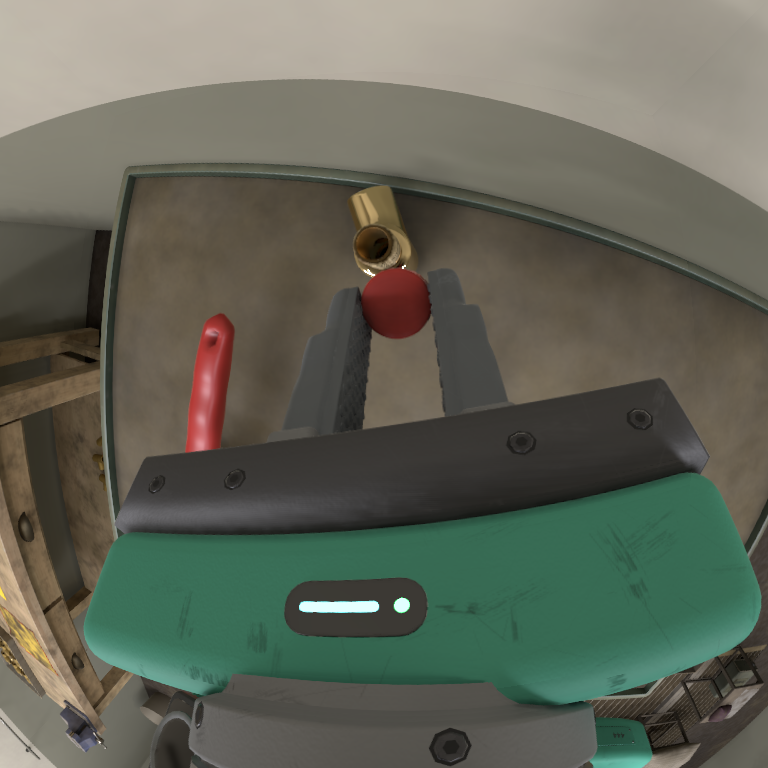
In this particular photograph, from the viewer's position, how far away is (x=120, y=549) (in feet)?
0.20

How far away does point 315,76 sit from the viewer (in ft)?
0.39

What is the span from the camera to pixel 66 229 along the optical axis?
45.87 inches

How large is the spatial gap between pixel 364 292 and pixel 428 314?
0.02 m

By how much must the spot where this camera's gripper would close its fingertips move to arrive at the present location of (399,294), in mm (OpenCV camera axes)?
(0, 0, -11)

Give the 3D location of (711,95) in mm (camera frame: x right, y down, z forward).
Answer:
(89, -78, 60)

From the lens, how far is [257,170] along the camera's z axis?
256 millimetres

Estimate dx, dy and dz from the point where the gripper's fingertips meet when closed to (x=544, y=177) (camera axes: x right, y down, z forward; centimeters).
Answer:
(7.9, -7.6, 2.8)

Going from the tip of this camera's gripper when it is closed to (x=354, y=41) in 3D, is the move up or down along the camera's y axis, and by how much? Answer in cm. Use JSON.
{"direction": "up", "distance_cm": 7.4}

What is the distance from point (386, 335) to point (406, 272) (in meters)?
0.02

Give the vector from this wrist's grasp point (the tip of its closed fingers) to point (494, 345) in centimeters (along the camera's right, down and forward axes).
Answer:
(7.1, 0.5, 11.9)

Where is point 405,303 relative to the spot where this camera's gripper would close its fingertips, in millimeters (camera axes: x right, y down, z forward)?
(2, 3, -11)

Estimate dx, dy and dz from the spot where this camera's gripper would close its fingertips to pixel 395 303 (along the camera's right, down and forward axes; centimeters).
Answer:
(-0.1, 0.3, -1.0)

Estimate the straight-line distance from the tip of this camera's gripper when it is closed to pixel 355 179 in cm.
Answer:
14.9

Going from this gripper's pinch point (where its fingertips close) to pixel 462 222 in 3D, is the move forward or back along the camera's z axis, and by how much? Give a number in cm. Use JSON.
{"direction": "forward", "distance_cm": 10.4}

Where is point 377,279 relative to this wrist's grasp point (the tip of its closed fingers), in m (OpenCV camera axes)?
(-0.008, -0.005, -0.012)

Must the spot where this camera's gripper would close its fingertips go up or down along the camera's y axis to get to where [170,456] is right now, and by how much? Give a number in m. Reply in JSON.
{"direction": "down", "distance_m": 0.048}

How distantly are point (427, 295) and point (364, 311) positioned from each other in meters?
0.02

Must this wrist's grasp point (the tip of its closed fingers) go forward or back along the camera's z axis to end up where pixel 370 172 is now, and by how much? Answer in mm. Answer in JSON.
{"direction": "forward", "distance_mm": 96}

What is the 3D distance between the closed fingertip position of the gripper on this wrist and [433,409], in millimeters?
147
